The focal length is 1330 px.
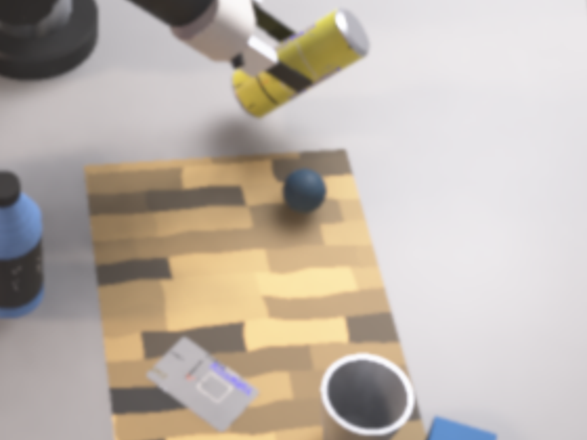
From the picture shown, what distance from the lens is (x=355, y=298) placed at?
1228 millimetres

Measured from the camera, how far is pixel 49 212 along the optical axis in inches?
49.08

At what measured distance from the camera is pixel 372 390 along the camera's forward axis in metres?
1.120

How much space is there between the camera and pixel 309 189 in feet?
4.107
